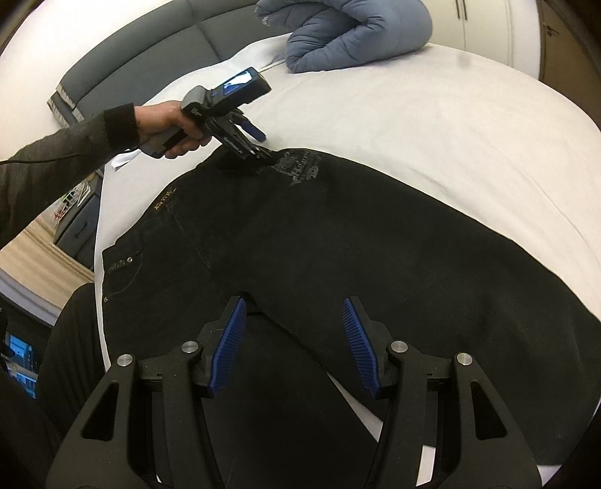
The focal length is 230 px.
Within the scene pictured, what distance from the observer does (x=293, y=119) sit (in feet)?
1.608

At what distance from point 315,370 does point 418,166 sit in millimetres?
322

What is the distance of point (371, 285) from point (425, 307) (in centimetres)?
6.4

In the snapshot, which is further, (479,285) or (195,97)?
(195,97)

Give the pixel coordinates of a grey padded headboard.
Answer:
(150, 55)

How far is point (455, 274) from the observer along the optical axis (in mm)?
214

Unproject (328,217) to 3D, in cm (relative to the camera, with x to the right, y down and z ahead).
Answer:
(3.8, -4.0, 30.3)

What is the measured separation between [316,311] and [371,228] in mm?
123

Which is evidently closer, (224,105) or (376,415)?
(376,415)

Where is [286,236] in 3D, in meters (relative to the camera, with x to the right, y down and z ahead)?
(-0.017, -0.015, 0.303)

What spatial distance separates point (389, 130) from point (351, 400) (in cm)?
43.9

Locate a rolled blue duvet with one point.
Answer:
[353,33]

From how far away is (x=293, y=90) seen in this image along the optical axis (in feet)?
2.017

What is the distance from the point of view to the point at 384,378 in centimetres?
6.8

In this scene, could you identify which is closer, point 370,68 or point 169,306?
point 169,306

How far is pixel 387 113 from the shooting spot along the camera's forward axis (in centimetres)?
42.0

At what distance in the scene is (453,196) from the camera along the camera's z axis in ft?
0.896

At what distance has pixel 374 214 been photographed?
0.937ft

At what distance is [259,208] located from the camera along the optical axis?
0.340 metres
